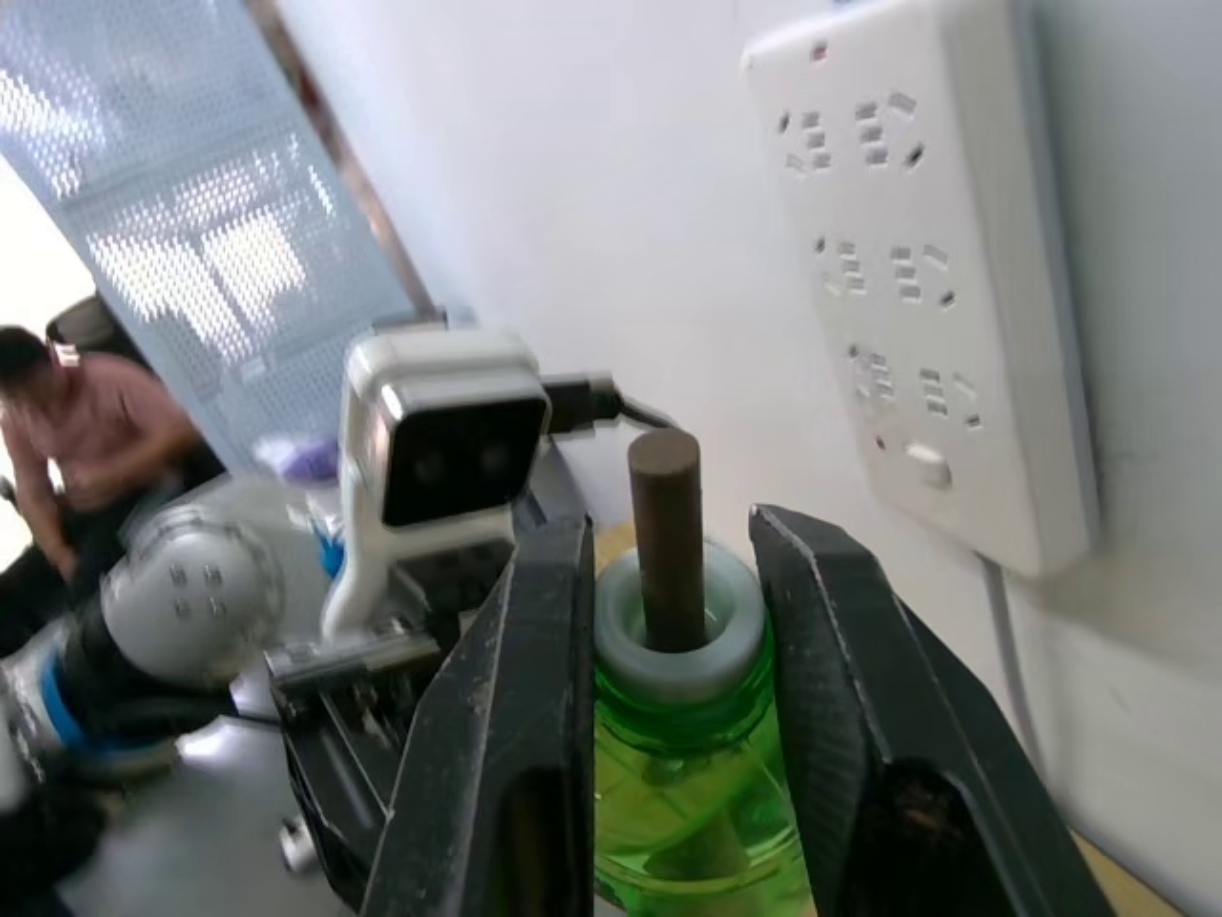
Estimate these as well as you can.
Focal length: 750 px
1. Find the depth of the brown wick.
7.8 cm
2. In the real world, how long is the brown wick?
2.5 cm
